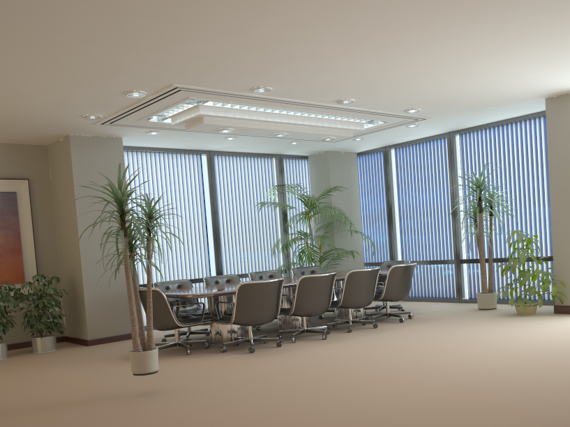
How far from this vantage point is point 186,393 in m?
5.35

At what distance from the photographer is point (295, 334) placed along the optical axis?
7759 millimetres

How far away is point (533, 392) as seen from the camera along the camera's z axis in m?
4.44

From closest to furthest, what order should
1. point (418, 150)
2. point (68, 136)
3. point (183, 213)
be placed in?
point (68, 136) → point (183, 213) → point (418, 150)

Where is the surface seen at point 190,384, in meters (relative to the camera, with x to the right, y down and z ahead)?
(-0.89, 1.61, 5.68)

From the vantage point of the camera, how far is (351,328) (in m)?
8.23

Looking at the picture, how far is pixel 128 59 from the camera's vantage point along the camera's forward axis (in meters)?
5.87

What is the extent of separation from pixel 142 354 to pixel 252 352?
6.85 feet

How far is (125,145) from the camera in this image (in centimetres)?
1024

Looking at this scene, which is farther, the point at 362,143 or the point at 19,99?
the point at 362,143

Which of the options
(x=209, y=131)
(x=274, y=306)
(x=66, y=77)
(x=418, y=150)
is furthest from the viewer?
(x=418, y=150)

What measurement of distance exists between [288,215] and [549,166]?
5.30 metres

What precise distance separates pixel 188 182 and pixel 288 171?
233 cm

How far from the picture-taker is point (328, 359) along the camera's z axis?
6424 mm

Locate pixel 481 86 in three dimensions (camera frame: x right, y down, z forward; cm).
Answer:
(245, -157, 777)

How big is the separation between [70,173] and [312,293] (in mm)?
3989

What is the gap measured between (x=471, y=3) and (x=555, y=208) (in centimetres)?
453

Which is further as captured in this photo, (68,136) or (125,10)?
(68,136)

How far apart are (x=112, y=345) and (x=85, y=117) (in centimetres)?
318

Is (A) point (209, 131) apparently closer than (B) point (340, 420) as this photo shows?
No

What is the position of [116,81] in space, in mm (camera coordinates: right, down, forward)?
(-1719, -1337, 6570)

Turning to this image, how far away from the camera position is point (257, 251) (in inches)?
468

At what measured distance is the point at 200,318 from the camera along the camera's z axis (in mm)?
7628
